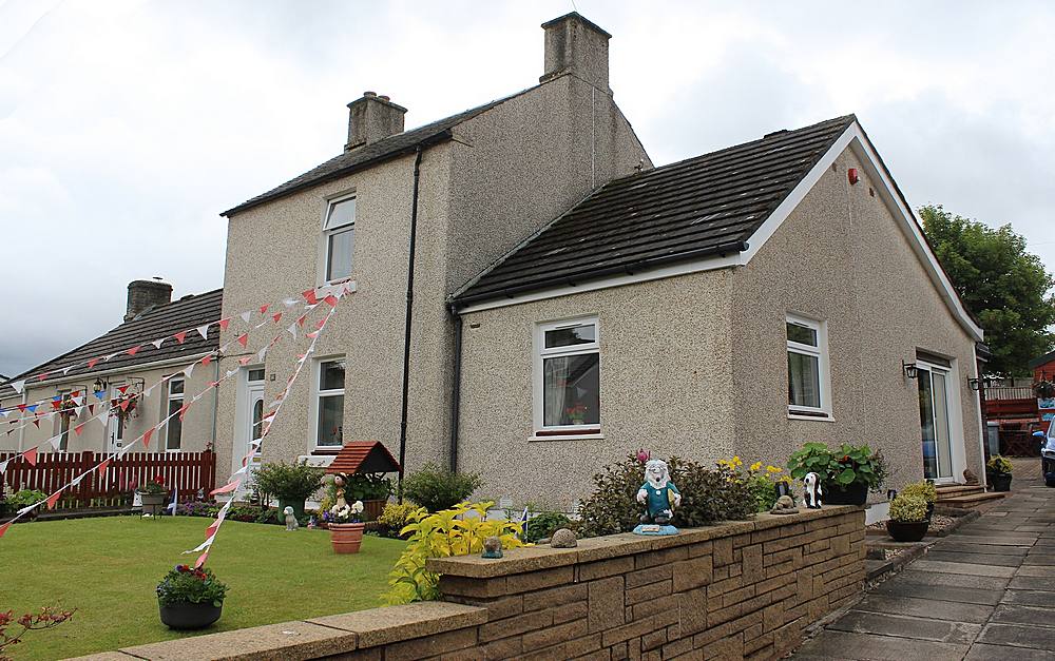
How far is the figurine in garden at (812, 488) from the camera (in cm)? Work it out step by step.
Edges: (811, 471), (814, 508)
Physical span ≈ 32.6 cm
Span in pixels = sqrt((814 - 811)^2 + (508 - 471)^2) = 37 px
Focal length ≈ 790 px
Depth = focal length * physical span / span in pixels = 790 * 32.6 / 37 = 696.1 cm
